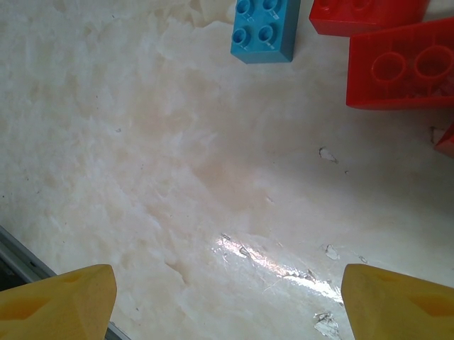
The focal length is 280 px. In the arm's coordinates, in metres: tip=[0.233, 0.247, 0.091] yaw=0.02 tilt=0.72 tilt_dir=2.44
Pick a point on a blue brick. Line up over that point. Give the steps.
Blue brick: pixel (265, 24)
Spot straight below the gripper: (304, 234)
Error right in the picture: about -0.015 m
Error up in the picture: about 0.116 m
Picture right, in the arm's axes = (cos(yaw), sin(yaw)) = (cos(0.02), sin(0.02)) = (1.000, 0.020)
Picture up, in the arm's axes = (-sin(yaw), cos(yaw)) = (-0.020, 1.000)
Move = error right * picture right + error up * picture up = -0.015 * (1.000, 0.020) + 0.116 * (-0.020, 1.000) = (-0.017, 0.116) m
New position = tip + move = (0.233, 0.247) + (-0.017, 0.116) = (0.216, 0.363) m
Distance to move = sqrt((-0.017)^2 + 0.116^2) = 0.117 m
Lined up before the move (within 0.02 m)? 0.117 >= 0.02, so no
